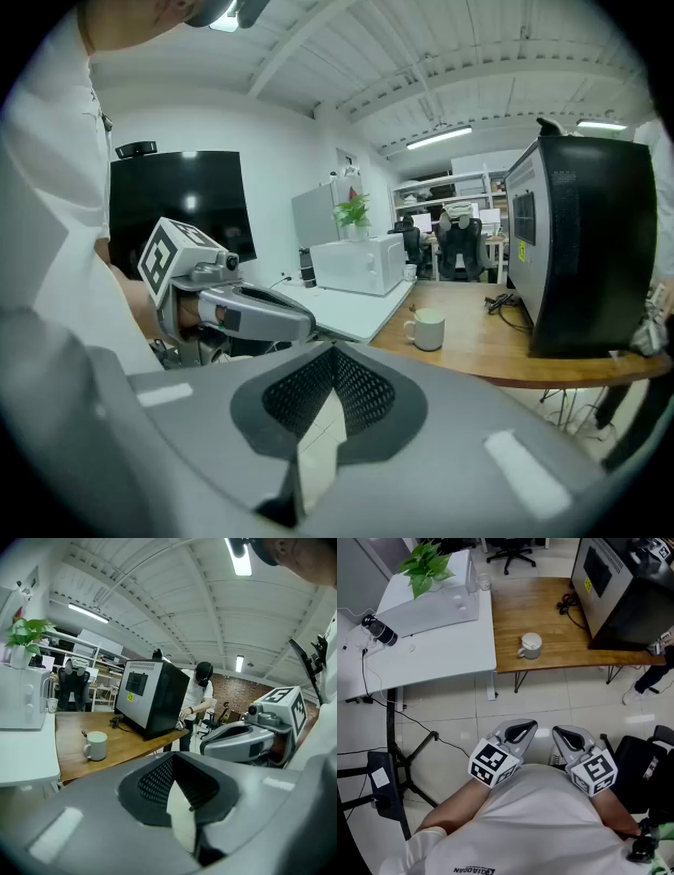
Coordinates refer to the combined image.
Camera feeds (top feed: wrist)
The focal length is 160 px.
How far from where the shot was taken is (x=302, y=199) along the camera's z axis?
1.401 metres

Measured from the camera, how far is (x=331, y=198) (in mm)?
1229

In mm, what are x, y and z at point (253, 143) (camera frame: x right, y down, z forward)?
(-759, -1145, 1145)

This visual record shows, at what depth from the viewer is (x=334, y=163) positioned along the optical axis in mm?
1737

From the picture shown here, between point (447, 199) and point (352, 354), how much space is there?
10.965ft

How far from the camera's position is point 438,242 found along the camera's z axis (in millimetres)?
1658

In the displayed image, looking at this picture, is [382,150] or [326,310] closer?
[326,310]

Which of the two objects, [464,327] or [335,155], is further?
[335,155]

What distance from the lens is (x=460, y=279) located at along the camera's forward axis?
5.054 feet

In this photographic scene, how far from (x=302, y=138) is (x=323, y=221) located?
114.9cm

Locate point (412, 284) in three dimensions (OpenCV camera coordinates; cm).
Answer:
(38.5, 8.4, 78.8)

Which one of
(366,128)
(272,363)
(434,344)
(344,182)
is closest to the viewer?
(272,363)

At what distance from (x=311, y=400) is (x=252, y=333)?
0.239ft

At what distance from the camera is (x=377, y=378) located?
0.225 feet

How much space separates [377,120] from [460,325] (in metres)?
3.139

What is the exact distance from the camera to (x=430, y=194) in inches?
145.57

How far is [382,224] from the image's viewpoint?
2.779 metres
